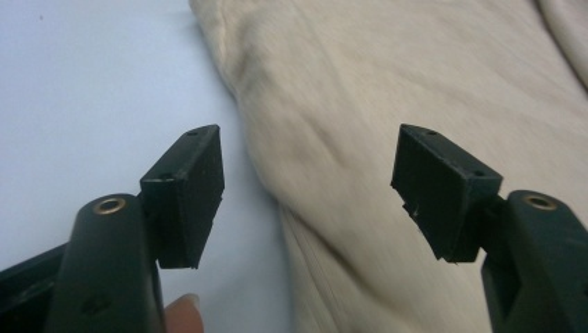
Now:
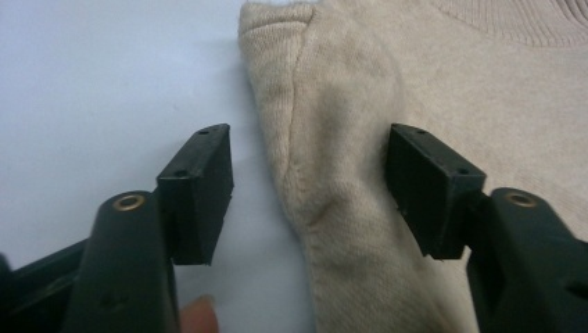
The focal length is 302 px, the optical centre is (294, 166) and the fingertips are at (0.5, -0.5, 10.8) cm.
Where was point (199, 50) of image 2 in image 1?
[162, 22]
